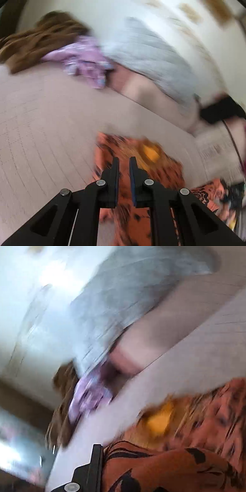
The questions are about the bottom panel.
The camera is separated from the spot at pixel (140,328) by 65.7 cm.
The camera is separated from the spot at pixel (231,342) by 39.3 cm.
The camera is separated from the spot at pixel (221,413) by 28.2 cm.
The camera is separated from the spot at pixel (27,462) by 108.8 cm.
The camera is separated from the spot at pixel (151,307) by 57.6 cm.
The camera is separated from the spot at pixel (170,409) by 40.6 cm.
